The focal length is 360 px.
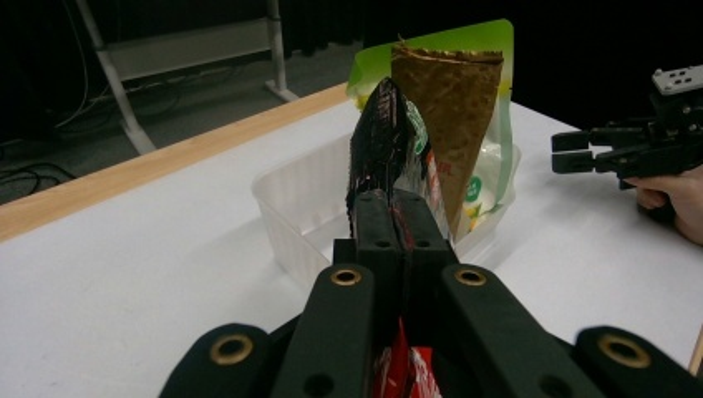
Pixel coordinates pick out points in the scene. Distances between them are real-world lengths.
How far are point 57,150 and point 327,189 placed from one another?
1728mm

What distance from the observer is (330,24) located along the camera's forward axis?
238.4cm

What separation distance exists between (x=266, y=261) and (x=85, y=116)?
191.7 cm

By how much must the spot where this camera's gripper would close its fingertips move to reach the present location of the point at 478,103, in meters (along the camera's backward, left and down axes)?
(-0.139, -0.079, -0.075)

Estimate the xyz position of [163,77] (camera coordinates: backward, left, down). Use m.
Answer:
(-2.004, 1.057, -0.686)

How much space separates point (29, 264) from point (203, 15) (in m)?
1.838

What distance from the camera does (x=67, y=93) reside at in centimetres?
169.8

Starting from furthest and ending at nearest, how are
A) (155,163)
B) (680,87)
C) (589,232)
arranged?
1. (155,163)
2. (589,232)
3. (680,87)

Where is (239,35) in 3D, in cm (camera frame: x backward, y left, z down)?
(-167.1, 52.4, -76.5)

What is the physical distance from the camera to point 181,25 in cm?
177.8

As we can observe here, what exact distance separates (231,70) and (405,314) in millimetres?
2376

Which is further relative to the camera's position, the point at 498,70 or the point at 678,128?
the point at 678,128

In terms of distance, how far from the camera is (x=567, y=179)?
466 mm

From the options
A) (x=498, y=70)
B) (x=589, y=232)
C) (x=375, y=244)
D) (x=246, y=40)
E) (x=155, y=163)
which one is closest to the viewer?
(x=375, y=244)

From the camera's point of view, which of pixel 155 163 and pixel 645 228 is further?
pixel 155 163

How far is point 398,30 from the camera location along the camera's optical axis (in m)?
1.437

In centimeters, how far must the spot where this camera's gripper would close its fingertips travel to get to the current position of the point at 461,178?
18.8

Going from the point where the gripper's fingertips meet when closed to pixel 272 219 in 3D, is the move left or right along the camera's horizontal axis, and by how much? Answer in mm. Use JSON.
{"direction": "left", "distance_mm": 72}

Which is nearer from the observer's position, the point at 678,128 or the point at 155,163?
the point at 678,128

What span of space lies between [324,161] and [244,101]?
5.647ft

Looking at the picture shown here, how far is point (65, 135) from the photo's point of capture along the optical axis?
1628mm

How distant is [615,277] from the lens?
35.3 cm

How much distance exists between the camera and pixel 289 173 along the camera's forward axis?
323 millimetres

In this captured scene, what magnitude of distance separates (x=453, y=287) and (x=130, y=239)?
1.242 ft

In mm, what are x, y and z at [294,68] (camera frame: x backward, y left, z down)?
(-2196, 352, -799)

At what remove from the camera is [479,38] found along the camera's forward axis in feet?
0.945

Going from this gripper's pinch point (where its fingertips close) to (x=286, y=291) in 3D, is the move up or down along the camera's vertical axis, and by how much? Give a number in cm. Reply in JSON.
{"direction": "down", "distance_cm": 7.5}
